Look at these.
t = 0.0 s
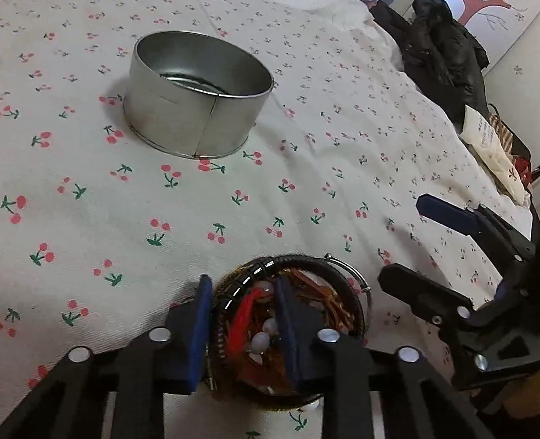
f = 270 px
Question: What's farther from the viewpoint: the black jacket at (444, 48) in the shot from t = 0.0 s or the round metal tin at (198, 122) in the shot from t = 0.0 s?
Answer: The black jacket.

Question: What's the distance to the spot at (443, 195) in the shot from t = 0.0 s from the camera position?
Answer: 34.7 centimeters.

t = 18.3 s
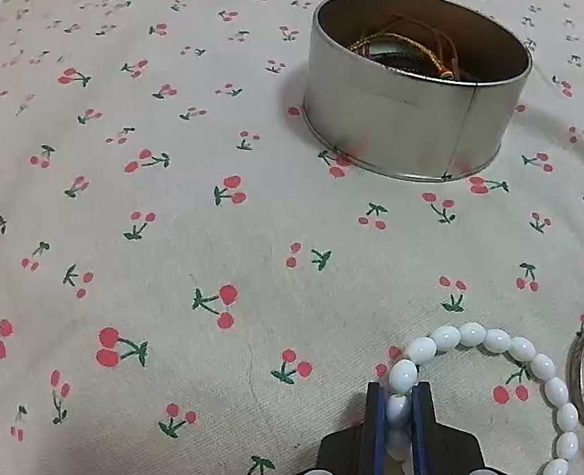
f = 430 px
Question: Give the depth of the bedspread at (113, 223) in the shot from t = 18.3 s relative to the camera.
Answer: 15.5 centimeters.

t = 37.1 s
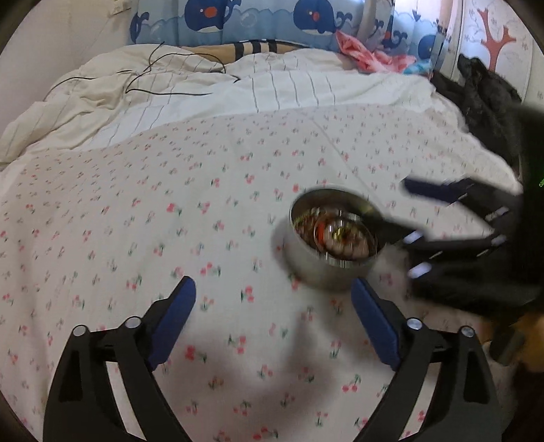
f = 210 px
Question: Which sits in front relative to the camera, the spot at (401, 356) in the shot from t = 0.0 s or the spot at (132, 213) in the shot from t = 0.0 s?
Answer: The spot at (401, 356) in the shot from t = 0.0 s.

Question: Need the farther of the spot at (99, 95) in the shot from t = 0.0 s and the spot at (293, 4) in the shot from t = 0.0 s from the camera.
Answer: The spot at (293, 4) in the shot from t = 0.0 s.

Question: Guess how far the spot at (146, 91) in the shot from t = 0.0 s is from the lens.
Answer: 12.4 centimeters.

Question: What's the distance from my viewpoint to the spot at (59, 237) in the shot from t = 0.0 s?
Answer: 9.7 centimeters.

